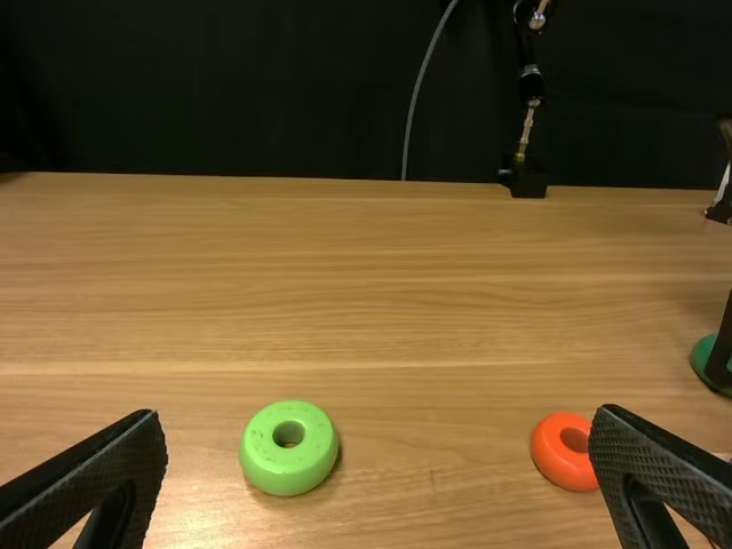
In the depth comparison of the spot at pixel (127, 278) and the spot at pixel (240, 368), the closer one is the spot at pixel (240, 368).
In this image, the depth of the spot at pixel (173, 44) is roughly 58.7 cm.
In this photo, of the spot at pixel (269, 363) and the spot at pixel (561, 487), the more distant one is the spot at pixel (269, 363).
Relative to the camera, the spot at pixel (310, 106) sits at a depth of 65.0 cm.
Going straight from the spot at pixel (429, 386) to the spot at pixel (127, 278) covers 26.9 cm.
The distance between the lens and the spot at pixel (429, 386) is 29.9 cm.
